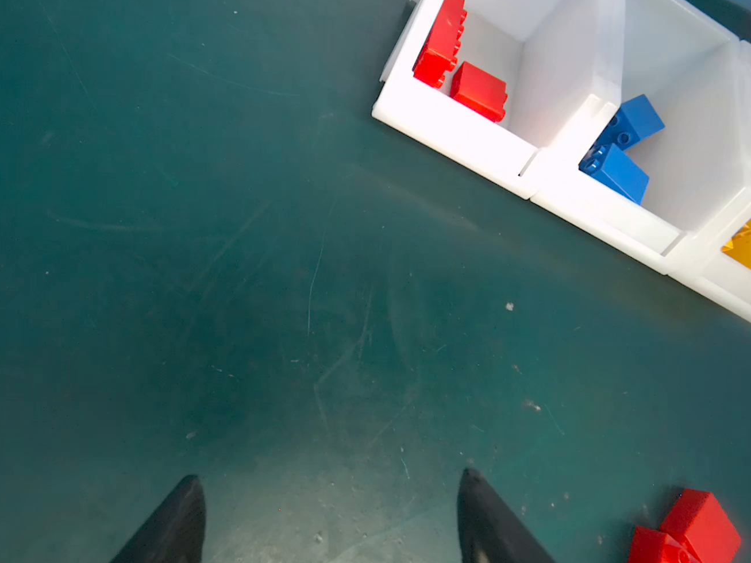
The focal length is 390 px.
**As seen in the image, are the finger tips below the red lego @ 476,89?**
yes

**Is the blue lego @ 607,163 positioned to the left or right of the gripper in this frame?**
right

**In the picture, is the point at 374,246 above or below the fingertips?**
above

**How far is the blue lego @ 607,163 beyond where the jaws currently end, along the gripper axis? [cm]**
21 centimeters

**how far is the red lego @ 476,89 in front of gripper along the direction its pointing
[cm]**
24 centimeters

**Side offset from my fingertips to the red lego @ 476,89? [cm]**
right by 11 centimeters

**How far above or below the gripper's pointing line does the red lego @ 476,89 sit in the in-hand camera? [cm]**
up by 6 centimeters

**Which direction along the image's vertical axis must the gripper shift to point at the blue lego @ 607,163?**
up

